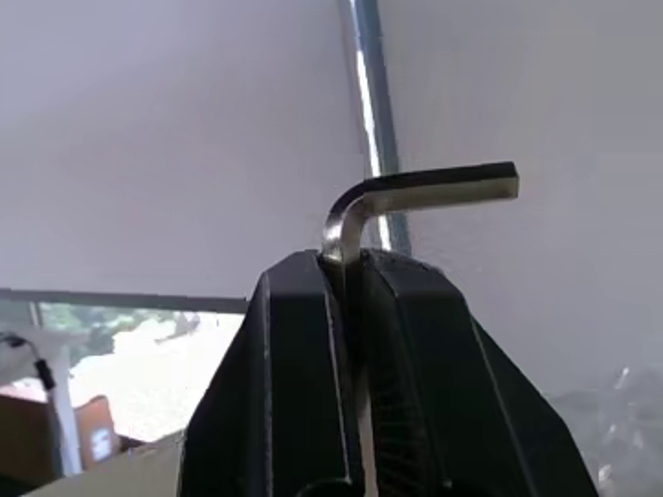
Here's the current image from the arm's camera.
**I'd like the distance from the camera to the thin grey L-shaped hex key @ (415, 197). I need it in centimetres. No need to be exact. Tell me briefly.**
The depth of the thin grey L-shaped hex key @ (415, 197) is 10 cm.

**I'd like the distance from the camera to pixel (357, 299). I need it in centimetres. No need to be exact. Tell me briefly.**
The estimated depth of pixel (357, 299) from the camera is 9 cm.

**How far off is pixel (406, 310) from whoever took this picture? I need it in centimetres. No need to be exact. Tell me briefly.**
Relative to the camera, pixel (406, 310) sits at a depth of 8 cm.

**Give the depth of pixel (638, 485) relative to the camera. I need it in centimetres. No need to be exact. Tell me briefly.**
Relative to the camera, pixel (638, 485) sits at a depth of 49 cm.

**What is the distance between the camera and pixel (450, 323)? I need it in centimetres. No need to be exact. Tell me briefly.**
Seen from the camera, pixel (450, 323) lies at a depth of 7 cm.

**Pixel (500, 397) — depth? I need it in centimetres. No need to be exact. Tell me briefly.**
From the viewpoint of this photo, pixel (500, 397) is 7 cm away.

